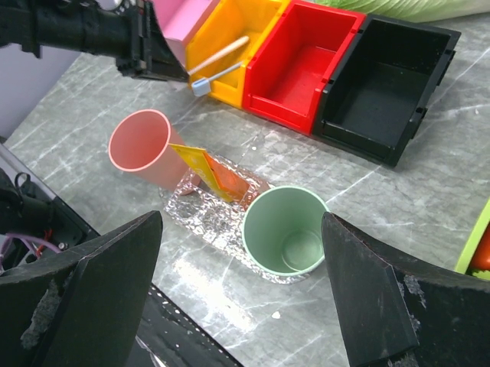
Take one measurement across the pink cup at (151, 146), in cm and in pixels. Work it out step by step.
Actual span ≈ 8.3 cm
Opposite edges: (139, 177), (165, 115)
Apparent span = √((165 − 139)² + (177 − 115)²) = 67 px
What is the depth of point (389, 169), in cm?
41.0
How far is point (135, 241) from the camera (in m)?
0.12
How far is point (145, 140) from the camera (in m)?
0.42
